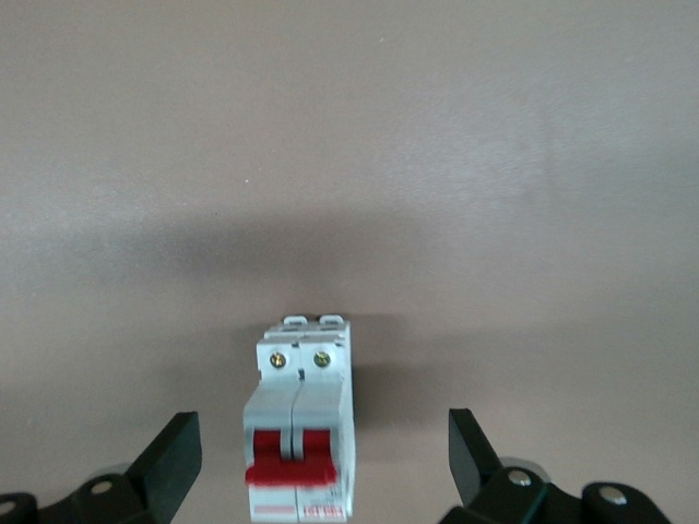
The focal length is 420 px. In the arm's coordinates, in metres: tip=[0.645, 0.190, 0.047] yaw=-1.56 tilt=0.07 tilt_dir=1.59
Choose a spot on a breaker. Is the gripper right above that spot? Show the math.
Breaker: pixel (298, 432)
Spot straight below the gripper: (324, 417)
Offset right in the image: about -0.008 m
Offset up in the image: about 0.000 m
Image right, in the arm's axes = (cos(yaw), sin(yaw)) = (cos(-1.56), sin(-1.56)) = (0.011, -1.000)
Image up, in the arm's axes = (-sin(yaw), cos(yaw)) = (1.000, 0.011)
Move = offset right * image right + offset up * image up = -0.008 * (0.011, -1.000) + 0.000 * (1.000, 0.011) = (0.000, 0.008) m
Goal = tip + move = (0.645, 0.190) + (0.000, 0.008) = (0.645, 0.198) m
Distance to move = sqrt(0.000^2 + 0.008^2) = 0.008 m
Lined up (within 0.02 m)? 0.008 < 0.02, so yes
